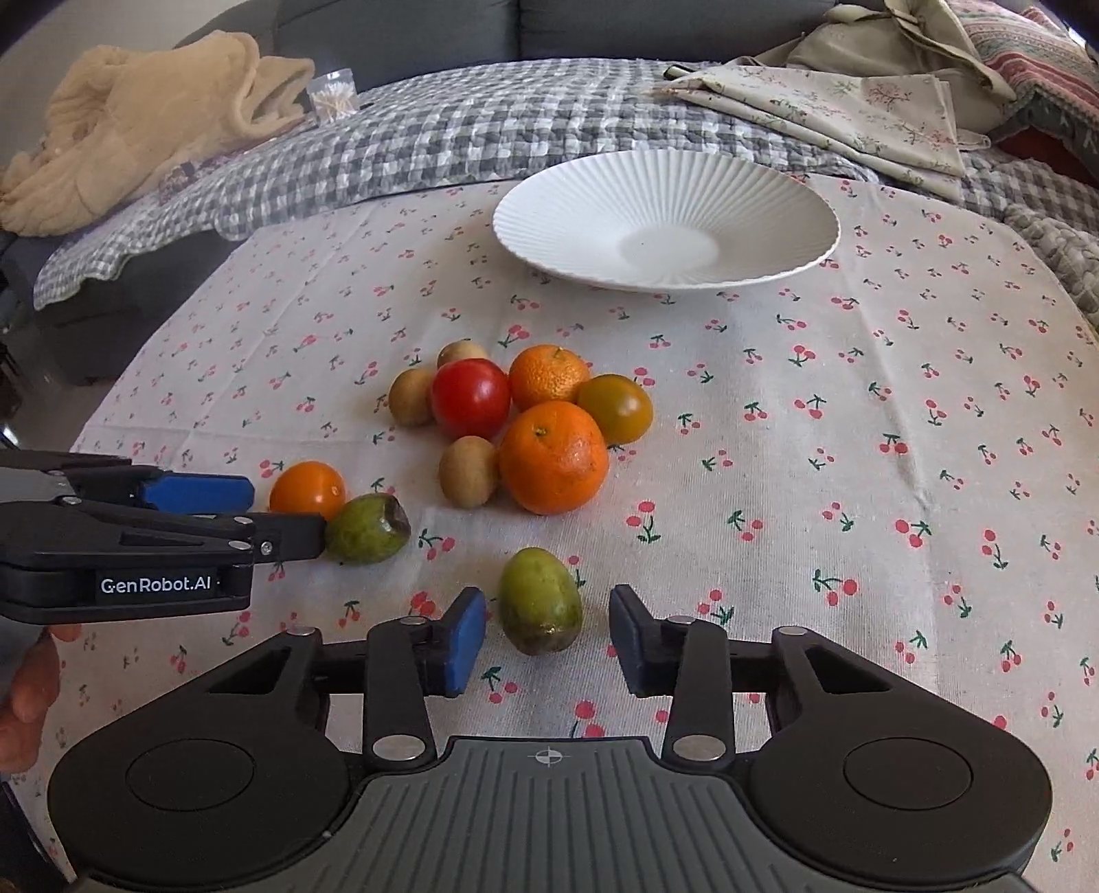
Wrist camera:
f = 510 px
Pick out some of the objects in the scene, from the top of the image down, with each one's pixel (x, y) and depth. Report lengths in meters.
1. clear plastic package: [333, 95], 0.543 m
2. gray checkered quilt: [518, 119], 0.411 m
3. beige floral cloth: [904, 128], 0.340 m
4. white fluted plate: [642, 220], 0.330 m
5. red cherry tomato: [469, 396], 0.216 m
6. beige floral cloth: [887, 448], 0.198 m
7. orange cherry tomato: [310, 486], 0.204 m
8. green jujube fruit: [371, 528], 0.190 m
9. green jujube fruit: [539, 604], 0.160 m

